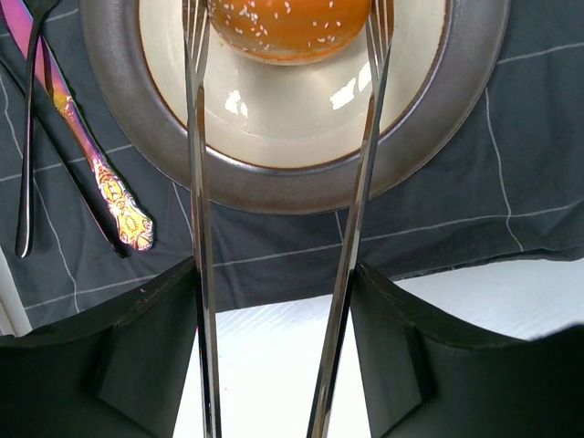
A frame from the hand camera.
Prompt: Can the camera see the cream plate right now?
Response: Yes

